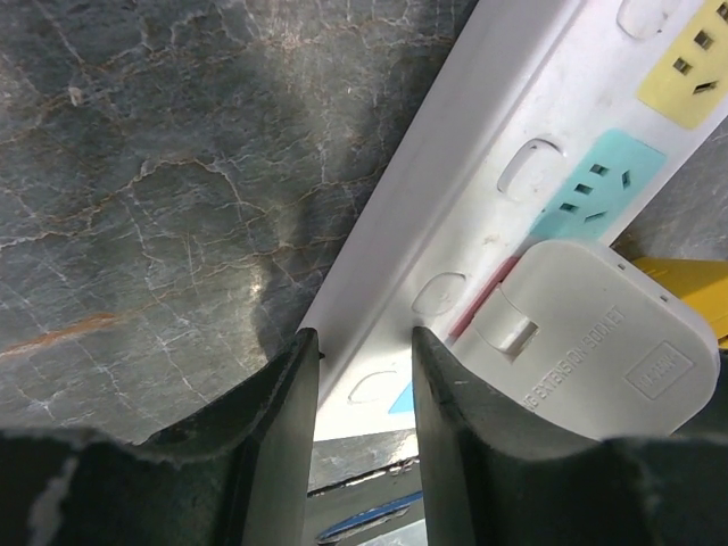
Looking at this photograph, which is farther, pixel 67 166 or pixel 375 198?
pixel 375 198

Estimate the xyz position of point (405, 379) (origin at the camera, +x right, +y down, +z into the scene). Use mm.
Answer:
(14, 35, 163)

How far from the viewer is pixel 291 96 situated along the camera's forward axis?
113 millimetres

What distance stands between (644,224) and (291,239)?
0.170 metres

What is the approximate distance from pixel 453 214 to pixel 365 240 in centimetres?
2.8

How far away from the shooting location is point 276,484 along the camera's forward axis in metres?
0.075

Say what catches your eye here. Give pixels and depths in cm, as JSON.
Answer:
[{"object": "strip", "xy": [494, 137], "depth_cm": 10.7}, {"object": "plug", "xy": [592, 341], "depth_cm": 12.8}]

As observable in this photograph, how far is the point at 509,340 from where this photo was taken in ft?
0.470

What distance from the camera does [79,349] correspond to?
140 millimetres

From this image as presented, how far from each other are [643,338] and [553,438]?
6.7 centimetres

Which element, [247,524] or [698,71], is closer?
[247,524]

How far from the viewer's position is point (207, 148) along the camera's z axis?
0.114m

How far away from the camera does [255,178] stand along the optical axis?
0.125m

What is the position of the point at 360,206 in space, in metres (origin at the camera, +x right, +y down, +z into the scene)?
(-0.001, -0.020, 0.145)

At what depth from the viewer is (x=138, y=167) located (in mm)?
111

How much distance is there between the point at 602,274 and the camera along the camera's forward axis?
0.126 metres

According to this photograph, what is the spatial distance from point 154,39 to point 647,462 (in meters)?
0.103

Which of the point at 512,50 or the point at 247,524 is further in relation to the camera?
the point at 512,50
